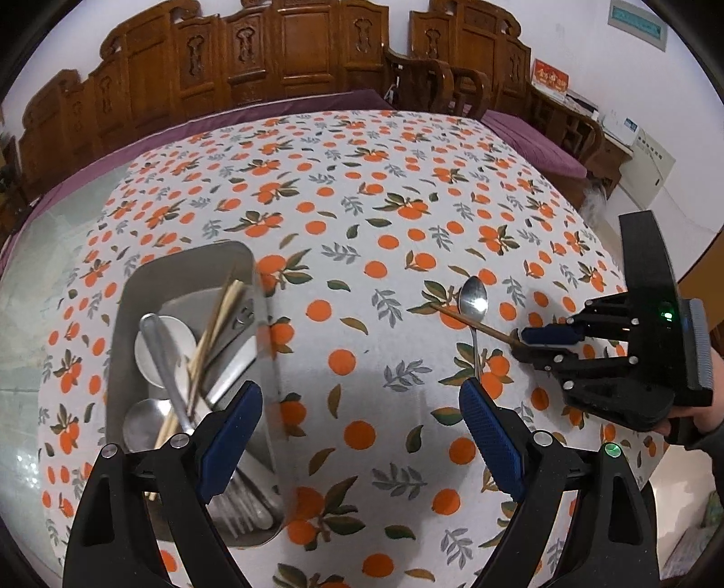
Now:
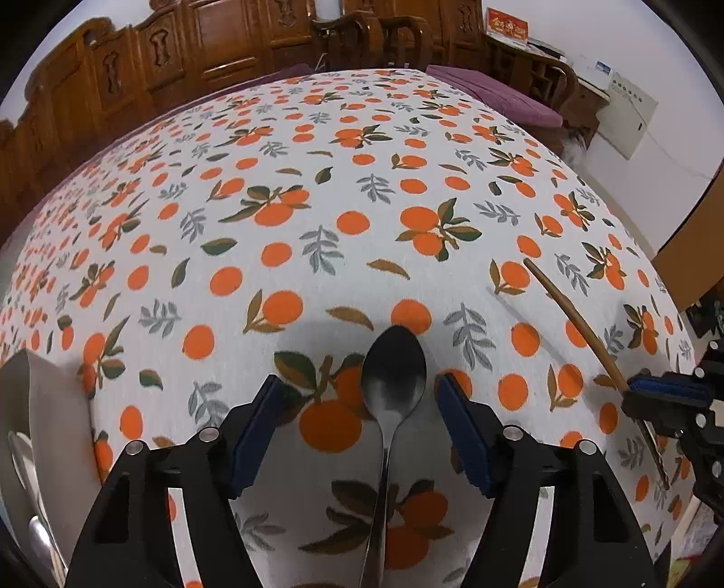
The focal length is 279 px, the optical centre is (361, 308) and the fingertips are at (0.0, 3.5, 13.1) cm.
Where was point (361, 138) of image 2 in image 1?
[450, 176]
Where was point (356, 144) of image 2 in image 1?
[448, 181]
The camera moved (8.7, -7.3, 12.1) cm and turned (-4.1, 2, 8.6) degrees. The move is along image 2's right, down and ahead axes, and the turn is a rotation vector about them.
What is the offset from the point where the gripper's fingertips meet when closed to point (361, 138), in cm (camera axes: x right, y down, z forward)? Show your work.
Match in image 1: (450, 176)
Lens distortion: too large to triangulate
Estimated depth ~ 23.2 cm
Right of the camera ~ 0.0 cm
Down from the camera ~ -16.3 cm
From the fingertips = (right, down, depth) - fingertips = (0.0, -16.3, 23.2) - (0.0, 3.5, 13.1) = (0.0, -19.8, 10.1) cm
Between the fingers? no
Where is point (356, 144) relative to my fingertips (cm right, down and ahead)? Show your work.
Match in image 1: (448, 181)
Lens distortion: too large to triangulate
Estimated depth ~ 22.4 cm
Right of the camera ~ -0.4 cm
Down from the camera ~ -14.9 cm
From the fingertips = (right, down, depth) - fingertips = (-0.4, -14.9, 22.4) - (0.0, 3.5, 13.1) = (-0.4, -18.4, 9.3) cm
Between the fingers? no
